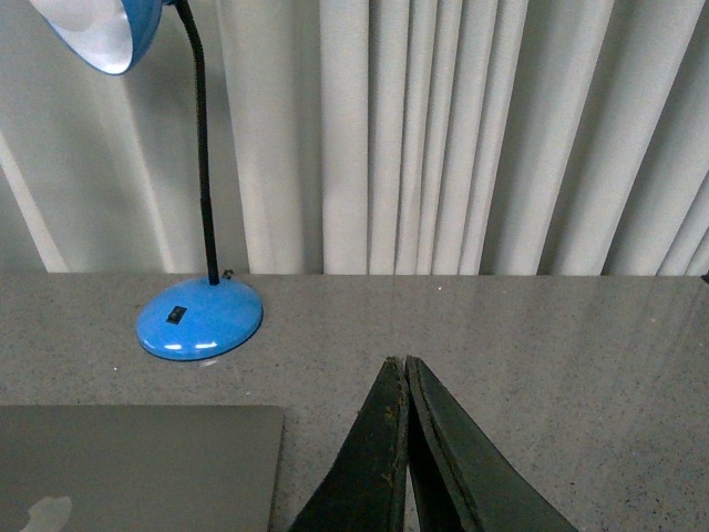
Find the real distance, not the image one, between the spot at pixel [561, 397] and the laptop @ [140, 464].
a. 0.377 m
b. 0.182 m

a.

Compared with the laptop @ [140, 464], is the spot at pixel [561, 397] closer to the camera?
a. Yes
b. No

b.

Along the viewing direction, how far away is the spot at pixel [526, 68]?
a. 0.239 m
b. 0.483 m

b.

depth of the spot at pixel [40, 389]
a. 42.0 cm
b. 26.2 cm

a.

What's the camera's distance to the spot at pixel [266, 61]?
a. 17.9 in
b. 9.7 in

a.

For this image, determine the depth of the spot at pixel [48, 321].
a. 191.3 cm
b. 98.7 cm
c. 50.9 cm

c.

